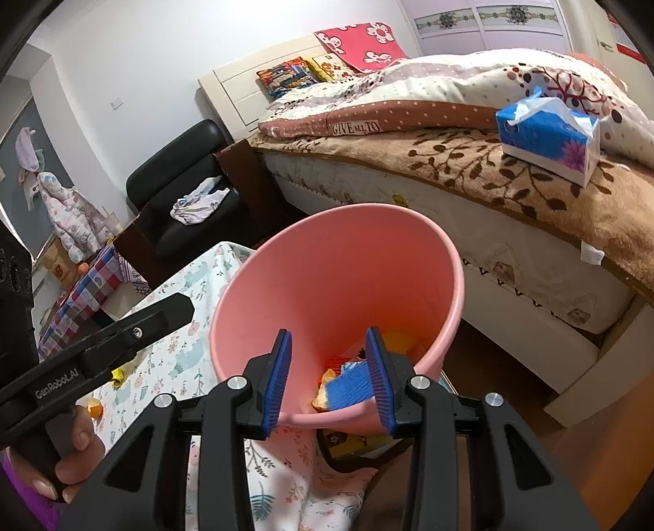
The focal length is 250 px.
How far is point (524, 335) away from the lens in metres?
0.364

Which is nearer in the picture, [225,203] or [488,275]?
[488,275]

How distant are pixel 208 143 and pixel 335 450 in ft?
5.933

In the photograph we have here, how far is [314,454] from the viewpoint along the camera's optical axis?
0.206 meters

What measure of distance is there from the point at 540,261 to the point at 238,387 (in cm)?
38.3

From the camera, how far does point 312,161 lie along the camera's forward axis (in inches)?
29.75

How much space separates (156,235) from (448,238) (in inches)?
58.79

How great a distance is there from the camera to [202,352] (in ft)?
0.830

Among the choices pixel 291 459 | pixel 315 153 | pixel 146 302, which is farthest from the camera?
pixel 315 153

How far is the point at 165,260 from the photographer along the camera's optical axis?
115.5 centimetres

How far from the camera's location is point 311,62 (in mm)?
1476

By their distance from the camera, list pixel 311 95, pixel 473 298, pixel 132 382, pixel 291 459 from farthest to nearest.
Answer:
pixel 311 95
pixel 473 298
pixel 132 382
pixel 291 459

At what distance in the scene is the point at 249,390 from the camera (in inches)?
2.91

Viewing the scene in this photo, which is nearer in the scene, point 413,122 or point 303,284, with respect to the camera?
point 303,284

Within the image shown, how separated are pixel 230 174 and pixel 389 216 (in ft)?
3.750

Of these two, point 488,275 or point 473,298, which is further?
point 473,298

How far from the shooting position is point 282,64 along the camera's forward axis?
1.402 metres

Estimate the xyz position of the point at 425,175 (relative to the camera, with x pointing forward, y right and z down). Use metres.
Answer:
(0.372, 0.158, -0.147)

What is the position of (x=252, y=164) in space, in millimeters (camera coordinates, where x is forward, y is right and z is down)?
(1200, -384, -519)

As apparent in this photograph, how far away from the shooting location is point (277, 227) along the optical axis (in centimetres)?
141.2

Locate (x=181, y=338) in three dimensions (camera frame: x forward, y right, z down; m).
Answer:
(0.289, -0.194, 0.096)

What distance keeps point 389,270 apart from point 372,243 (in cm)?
3.8

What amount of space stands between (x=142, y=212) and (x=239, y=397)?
5.100 ft
